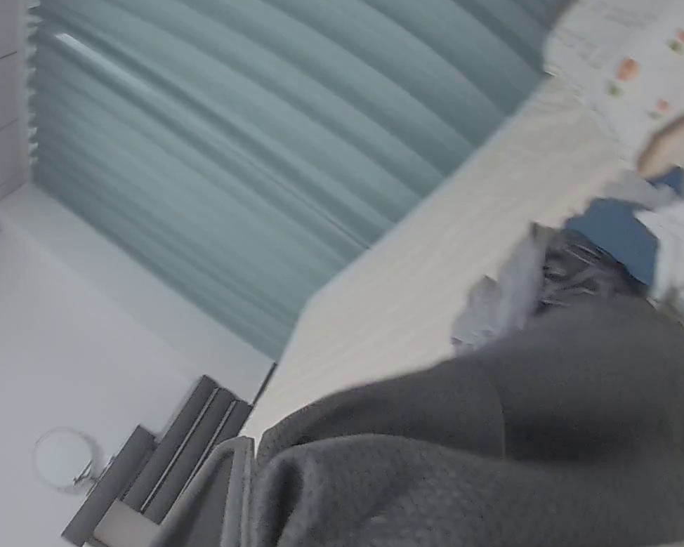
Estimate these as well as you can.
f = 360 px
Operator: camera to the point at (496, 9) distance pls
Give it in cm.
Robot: Close to 116.4 cm.
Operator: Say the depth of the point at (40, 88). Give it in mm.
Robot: Roughly 1792 mm.
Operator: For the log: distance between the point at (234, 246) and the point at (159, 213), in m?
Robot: That's roughly 0.622 m.
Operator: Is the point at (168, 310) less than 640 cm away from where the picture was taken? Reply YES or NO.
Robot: YES.
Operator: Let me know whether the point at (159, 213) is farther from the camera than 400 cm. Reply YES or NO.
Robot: NO.
